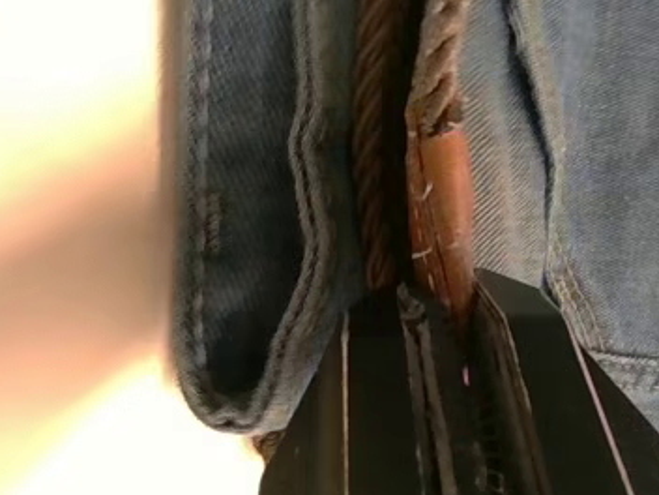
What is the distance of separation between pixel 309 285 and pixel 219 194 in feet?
0.064

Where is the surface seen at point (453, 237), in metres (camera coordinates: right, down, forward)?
(0.014, -0.001, 0.080)

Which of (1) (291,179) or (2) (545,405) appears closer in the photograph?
(2) (545,405)

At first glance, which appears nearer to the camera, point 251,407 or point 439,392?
point 439,392

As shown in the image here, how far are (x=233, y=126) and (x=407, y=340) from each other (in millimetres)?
40

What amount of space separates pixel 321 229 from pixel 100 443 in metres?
0.049

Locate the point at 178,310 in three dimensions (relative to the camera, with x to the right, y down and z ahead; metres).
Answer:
(-0.021, 0.009, 0.106)

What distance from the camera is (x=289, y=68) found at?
0.094 meters

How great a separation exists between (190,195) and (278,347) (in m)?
0.024

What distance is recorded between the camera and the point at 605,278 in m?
0.191

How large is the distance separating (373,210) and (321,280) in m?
0.011

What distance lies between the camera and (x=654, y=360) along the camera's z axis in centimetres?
21.5

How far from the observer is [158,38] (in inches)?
4.04

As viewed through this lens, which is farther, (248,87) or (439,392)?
(248,87)

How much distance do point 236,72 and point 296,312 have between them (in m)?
0.032

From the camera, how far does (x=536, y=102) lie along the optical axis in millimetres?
143

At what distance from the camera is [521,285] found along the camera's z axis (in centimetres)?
7.9

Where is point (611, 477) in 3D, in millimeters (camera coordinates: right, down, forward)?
(23, 19, 58)

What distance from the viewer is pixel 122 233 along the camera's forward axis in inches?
4.11

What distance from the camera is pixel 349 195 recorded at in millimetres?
92

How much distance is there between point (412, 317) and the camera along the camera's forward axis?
0.075 m
